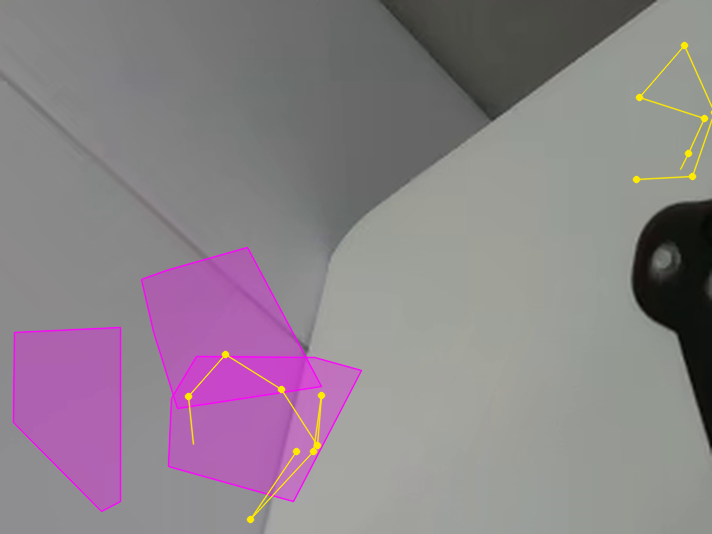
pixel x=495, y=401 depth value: 51.8cm
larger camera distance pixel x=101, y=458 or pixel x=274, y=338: pixel x=274, y=338
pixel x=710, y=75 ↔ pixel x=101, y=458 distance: 27.5cm
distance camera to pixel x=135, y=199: 64.0cm
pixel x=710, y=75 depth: 56.5cm
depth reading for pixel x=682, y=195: 51.6cm
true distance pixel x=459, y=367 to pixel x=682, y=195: 10.7cm
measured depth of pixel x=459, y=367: 55.7cm
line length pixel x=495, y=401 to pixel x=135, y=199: 20.6cm
